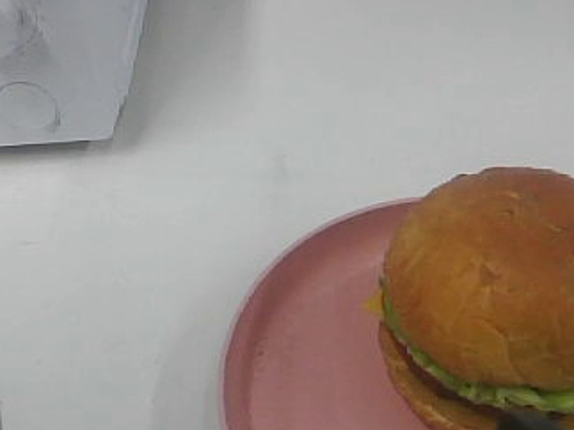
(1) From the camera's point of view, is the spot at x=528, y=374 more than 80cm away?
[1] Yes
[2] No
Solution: 2
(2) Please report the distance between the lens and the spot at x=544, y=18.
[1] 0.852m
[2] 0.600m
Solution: 2
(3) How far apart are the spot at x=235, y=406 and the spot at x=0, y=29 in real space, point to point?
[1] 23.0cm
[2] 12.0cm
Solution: 1
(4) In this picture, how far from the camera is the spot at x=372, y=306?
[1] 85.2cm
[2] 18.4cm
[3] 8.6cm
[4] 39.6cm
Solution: 4
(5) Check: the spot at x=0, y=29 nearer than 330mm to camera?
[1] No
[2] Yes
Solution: 1
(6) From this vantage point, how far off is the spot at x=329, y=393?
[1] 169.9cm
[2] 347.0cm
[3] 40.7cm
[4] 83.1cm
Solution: 3
